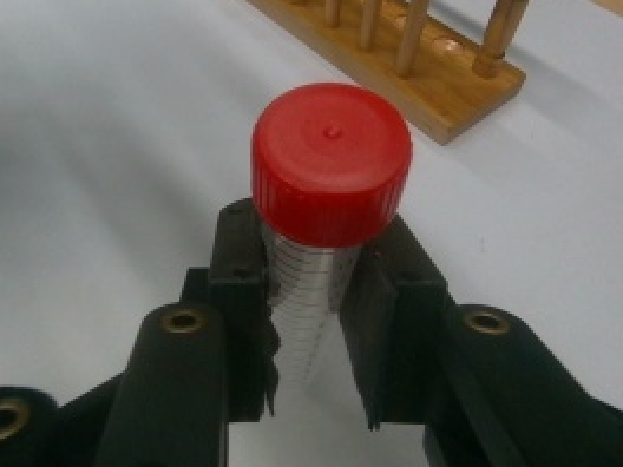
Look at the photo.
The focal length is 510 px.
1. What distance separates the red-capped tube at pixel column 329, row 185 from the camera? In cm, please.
5.2 centimetres.
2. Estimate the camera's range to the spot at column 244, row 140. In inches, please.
11.0 inches.
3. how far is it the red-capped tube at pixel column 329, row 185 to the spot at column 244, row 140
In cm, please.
23.5 centimetres.
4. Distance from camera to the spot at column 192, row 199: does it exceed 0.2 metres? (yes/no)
Yes.
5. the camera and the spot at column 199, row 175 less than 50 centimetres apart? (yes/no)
Yes.
